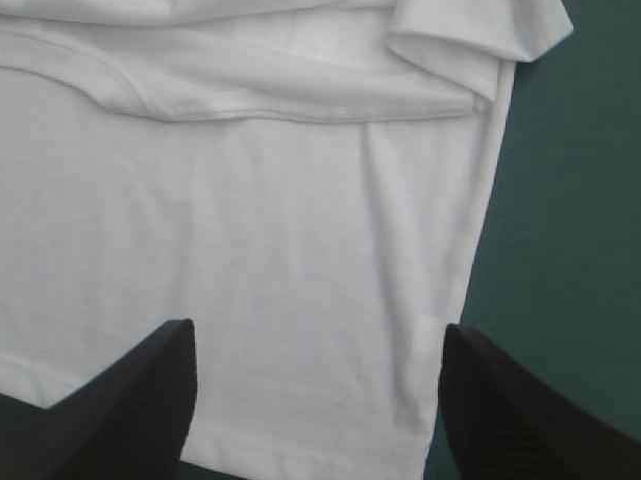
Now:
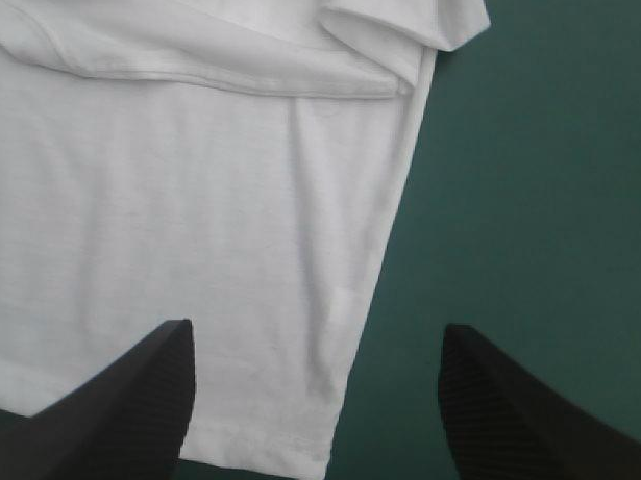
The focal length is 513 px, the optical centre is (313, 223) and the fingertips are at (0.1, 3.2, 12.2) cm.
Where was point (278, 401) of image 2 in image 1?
[364, 431]
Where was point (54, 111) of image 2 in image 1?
[142, 155]
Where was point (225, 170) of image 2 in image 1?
[301, 199]
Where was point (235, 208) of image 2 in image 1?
[311, 237]
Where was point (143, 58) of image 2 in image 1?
[218, 99]
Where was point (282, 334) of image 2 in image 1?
[366, 362]
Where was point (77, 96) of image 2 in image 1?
[161, 139]
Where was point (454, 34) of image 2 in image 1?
[534, 44]
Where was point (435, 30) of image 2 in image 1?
[511, 42]
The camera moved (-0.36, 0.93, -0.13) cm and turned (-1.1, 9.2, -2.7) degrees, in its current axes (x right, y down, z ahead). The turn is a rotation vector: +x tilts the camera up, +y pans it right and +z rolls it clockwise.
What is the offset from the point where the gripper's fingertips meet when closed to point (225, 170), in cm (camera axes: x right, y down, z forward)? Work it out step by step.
Same point in image 1: (301, 199)
Lens distortion: small
Without the rotation = (301, 199) rotated by (1.1, -9.2, 2.7) degrees = (219, 186)
Disparity in y = 186 - 170 = 16 px
Pixels from centre = 186 - 223 = -37 px
Depth = (focal length × move down - pixels from centre × move ahead) / disparity = (513 × 0.93 - (-37) × (-0.13)) / 16 = (477.09 - 4.81) / 16 = 472.28 / 16 = 29.5 cm
Right of the camera = (x - centre x) × depth / focal length = (225 - 313) × 29.5 / 513 = -5.1 cm
Down from the camera = (y - centre y) × depth / focal length = (170 - 223) × 29.5 / 513 = -3.0 cm
From the fingertips = (right, down, depth) - fingertips = (-5.1, -3.0, 29.5) - (0.1, 3.2, 12.2) = (-5.2, -6.2, 17.3) cm
If I closed now, would that point be between the fingertips? no
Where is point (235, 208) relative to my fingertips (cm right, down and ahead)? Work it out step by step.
Same point in image 1: (311, 237)
Lens distortion: small
Without the rotation = (311, 237) rotated by (1.1, -9.2, 2.7) degrees = (227, 225)
Disparity in y = 225 - 208 = 17 px
Pixels from centre = 225 - 223 = 2 px
Depth = (focal length × move down - pixels from centre × move ahead) / disparity = (513 × 0.93 - 2 × (-0.13)) / 17 = (477.09 - (-0.26)) / 17 = 477.35 / 17 = 28.1 cm
Right of the camera = (x - centre x) × depth / focal length = (235 - 313) × 28.1 / 513 = -4.3 cm
Down from the camera = (y - centre y) × depth / focal length = (208 - 223) × 28.1 / 513 = -0.8 cm
From the fingertips = (right, down, depth) - fingertips = (-4.3, -0.8, 28.1) - (0.1, 3.2, 12.2) = (-4.4, -4.0, 15.9) cm
If I closed now, would that point be between the fingertips? no
